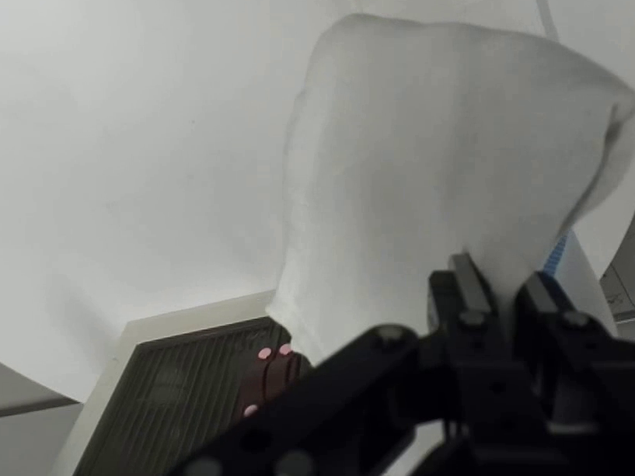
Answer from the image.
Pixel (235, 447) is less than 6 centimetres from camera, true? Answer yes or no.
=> No.
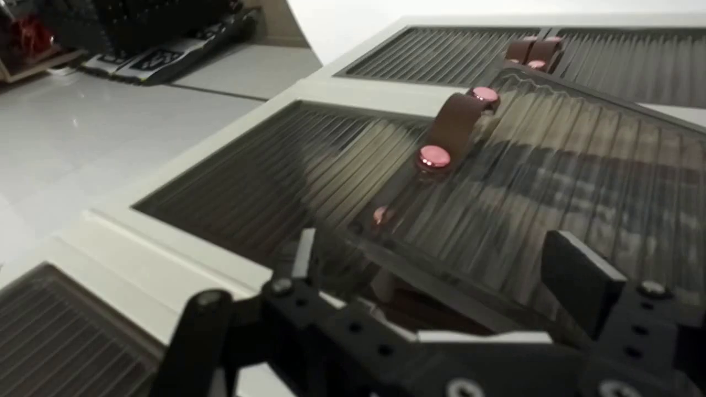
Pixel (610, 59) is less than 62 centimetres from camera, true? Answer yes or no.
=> Yes.
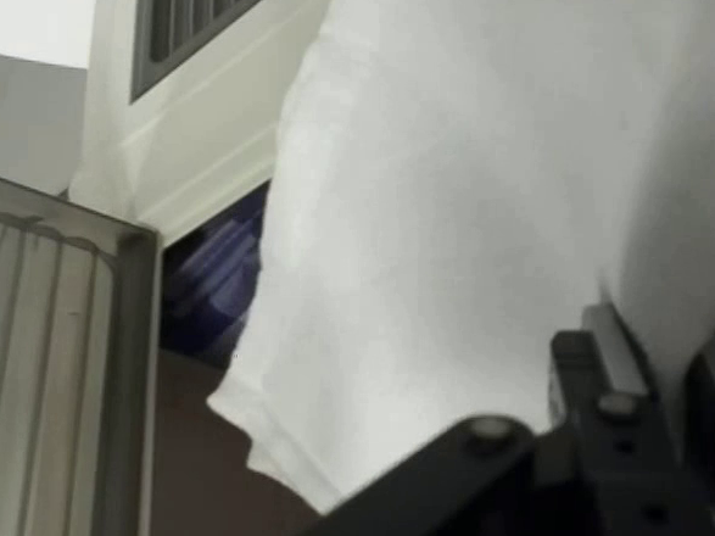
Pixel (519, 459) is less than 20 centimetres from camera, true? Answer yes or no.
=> Yes.
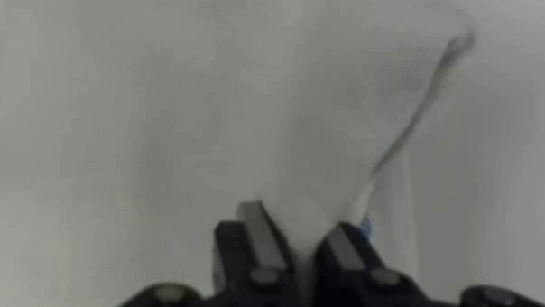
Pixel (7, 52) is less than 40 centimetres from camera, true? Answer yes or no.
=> Yes.
